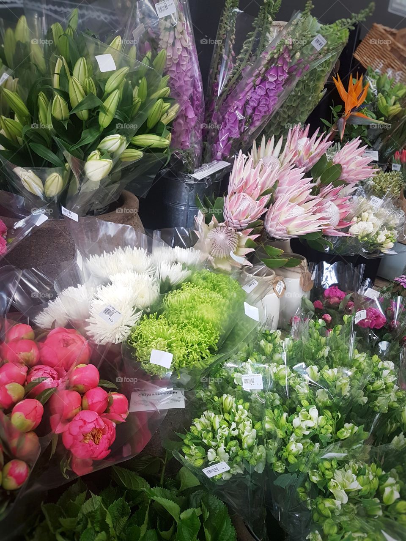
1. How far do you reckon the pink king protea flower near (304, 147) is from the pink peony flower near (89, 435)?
About 77.9 cm.
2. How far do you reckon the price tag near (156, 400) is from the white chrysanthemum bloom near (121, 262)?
About 25.2 cm.
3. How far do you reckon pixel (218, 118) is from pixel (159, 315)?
About 65.7 cm.
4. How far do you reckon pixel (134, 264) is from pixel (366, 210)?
About 73.7 cm.
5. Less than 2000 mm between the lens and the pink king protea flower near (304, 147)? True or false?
True.
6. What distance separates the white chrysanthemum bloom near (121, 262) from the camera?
About 96.3 cm.
